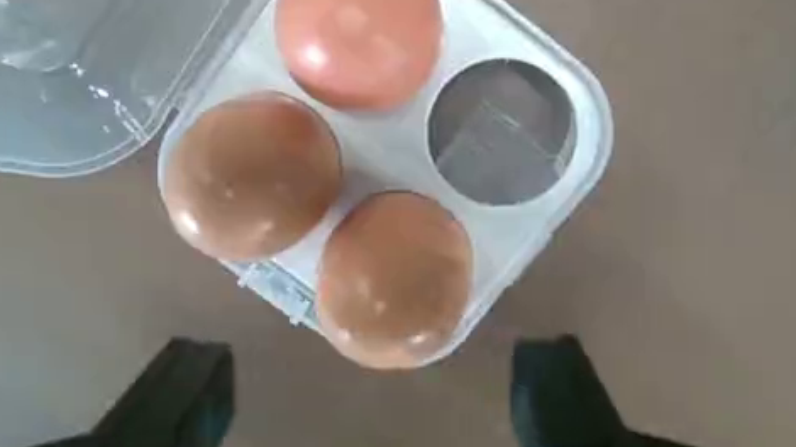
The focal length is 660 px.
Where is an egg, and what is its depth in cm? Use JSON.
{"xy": [358, 19], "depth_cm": 14.9}
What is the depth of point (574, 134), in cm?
18.0
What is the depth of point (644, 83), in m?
0.206
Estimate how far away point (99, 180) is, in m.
0.218
